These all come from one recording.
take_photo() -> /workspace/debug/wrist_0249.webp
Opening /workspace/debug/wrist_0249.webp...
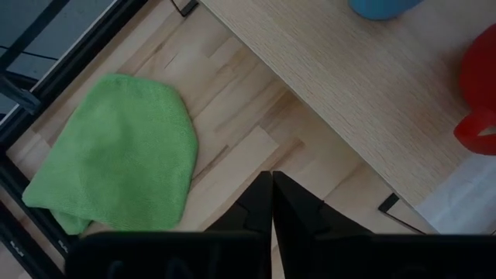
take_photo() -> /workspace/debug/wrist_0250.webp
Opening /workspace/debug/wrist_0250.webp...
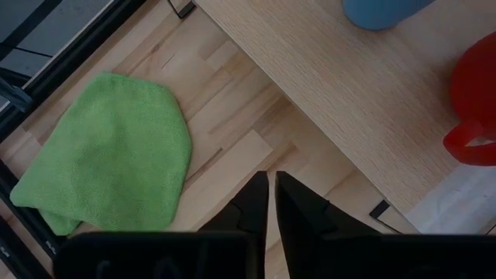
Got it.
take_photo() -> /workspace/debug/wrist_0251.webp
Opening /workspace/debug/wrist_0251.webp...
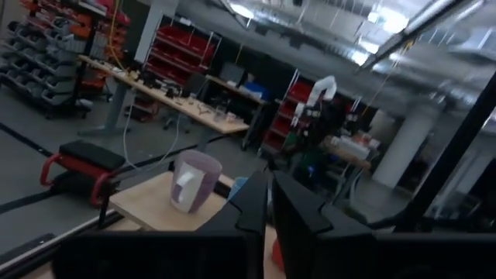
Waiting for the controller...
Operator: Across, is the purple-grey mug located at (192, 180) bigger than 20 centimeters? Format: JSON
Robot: {"result": false}
